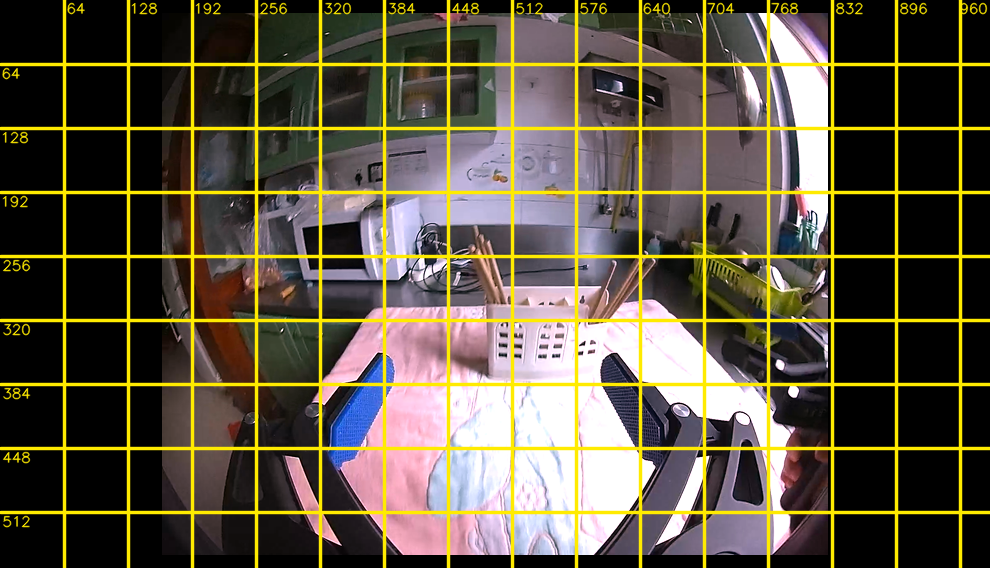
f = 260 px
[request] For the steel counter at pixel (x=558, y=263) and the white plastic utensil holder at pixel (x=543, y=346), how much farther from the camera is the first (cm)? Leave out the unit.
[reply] 63.9
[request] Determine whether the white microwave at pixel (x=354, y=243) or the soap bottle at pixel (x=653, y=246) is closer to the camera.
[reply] white microwave
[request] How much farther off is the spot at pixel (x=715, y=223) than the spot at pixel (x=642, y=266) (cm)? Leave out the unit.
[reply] 54.5
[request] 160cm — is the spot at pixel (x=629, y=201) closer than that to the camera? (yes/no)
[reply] Yes
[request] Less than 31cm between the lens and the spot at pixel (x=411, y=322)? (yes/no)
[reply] No
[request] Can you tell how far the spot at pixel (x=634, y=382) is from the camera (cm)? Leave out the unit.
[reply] 8.1
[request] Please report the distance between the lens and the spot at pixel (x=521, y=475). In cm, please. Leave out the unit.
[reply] 24.6
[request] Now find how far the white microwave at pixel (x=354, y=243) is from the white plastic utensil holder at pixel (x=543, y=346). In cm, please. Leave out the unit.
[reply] 69.1
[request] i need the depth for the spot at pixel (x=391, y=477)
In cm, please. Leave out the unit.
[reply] 22.7
